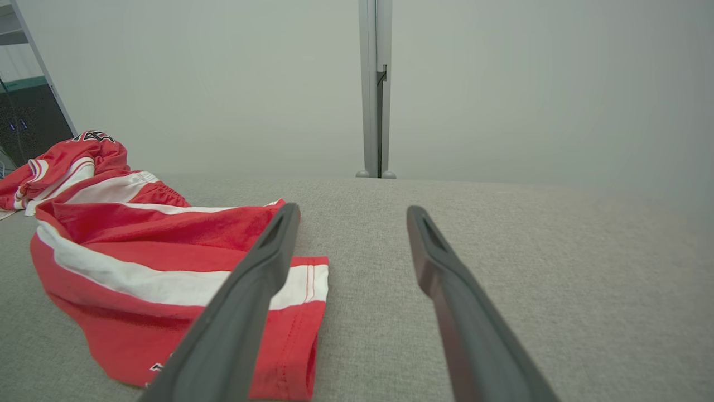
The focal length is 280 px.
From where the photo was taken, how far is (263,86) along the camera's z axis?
0.669 m

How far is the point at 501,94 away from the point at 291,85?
1.555 ft

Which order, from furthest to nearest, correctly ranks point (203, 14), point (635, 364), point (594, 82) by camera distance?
point (203, 14) > point (594, 82) > point (635, 364)

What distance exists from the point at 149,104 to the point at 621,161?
3.933 feet

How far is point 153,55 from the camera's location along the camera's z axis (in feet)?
2.239

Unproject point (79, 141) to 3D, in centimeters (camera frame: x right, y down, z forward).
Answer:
(-50.4, -10.1, 48.0)

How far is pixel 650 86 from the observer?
20.17 inches

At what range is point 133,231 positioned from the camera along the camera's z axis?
225mm

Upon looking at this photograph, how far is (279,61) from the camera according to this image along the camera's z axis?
0.634 meters

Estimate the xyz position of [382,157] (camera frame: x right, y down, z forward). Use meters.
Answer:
(0.070, -0.104, 0.705)

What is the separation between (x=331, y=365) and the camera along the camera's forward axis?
0.572 feet

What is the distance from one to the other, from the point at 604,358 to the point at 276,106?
71.4cm

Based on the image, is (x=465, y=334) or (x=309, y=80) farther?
(x=309, y=80)

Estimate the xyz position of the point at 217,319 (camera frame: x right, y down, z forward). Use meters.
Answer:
(-0.032, 0.028, 0.062)

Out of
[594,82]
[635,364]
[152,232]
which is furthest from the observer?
[594,82]

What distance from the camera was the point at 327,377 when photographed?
169 mm

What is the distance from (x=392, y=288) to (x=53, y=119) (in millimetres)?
1242

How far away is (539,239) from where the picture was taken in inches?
10.73

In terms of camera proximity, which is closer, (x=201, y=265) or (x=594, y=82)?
(x=201, y=265)

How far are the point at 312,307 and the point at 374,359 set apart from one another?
2.07 inches

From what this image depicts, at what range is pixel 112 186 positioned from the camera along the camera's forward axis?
0.257 metres

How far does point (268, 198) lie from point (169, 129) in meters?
0.618

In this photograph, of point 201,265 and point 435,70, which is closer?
point 201,265
